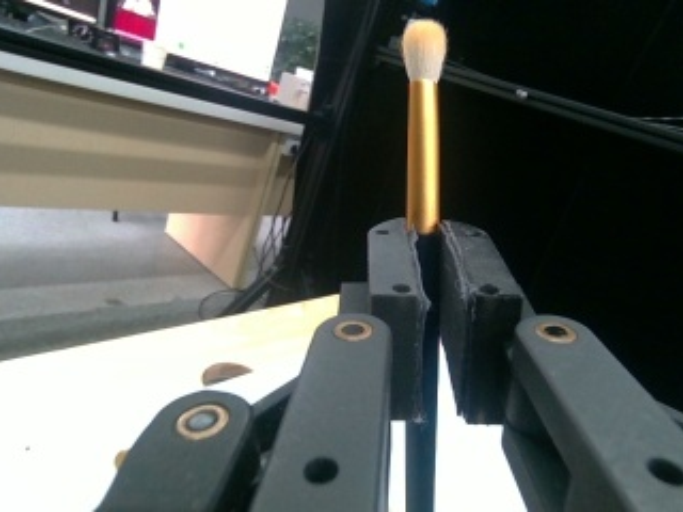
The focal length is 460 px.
What's the depth of point (462, 282) in this frame (inches)? Number only.
3.3
How far is it from point (387, 152) over to the makeup brush located at (421, 137) (inches)? Number only.
48.2
Taking depth into account, what's the distance between point (515, 380) and point (470, 176) (inches)? Number only.
45.6
the depth at the makeup brush located at (421, 137) (inches)? Number only.
4.5
How much distance separates the camera from point (515, 380) (inches)? Number only.
2.9
Please tell me the depth of point (470, 176) as seen from the camera. (Unit: inches) Number only.
46.1
When you look at this picture and think about how far things are from the camera, which would you say is nearer, point (387, 152) or point (16, 397)?
point (16, 397)
